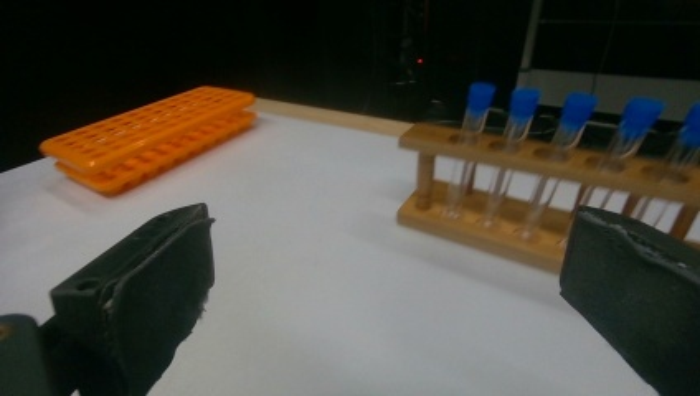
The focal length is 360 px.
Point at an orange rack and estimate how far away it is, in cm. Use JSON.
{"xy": [118, 152], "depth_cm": 38.8}
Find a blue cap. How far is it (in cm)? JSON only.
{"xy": [643, 109], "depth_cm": 19.5}
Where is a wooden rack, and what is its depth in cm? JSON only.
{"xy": [431, 139], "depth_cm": 27.1}
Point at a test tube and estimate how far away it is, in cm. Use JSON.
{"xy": [482, 89], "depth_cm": 24.1}
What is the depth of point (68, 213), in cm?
37.7
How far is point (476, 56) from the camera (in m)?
1.560
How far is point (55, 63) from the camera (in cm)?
91.9
